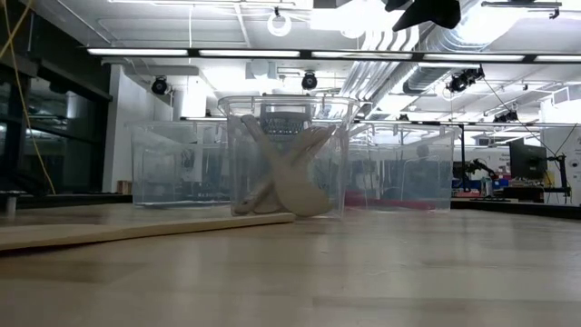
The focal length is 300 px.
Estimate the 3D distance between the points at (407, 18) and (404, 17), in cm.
0.5
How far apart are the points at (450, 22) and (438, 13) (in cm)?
3.9
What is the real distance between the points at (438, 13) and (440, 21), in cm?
5.7
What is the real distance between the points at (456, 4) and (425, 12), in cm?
5.5
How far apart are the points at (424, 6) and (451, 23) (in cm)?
5.9
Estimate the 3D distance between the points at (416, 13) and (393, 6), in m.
0.06
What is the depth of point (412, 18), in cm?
45.3
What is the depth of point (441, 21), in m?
0.49
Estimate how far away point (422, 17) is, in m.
0.45
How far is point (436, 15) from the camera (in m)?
0.45
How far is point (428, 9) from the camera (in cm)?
44.8
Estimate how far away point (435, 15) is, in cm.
45.0
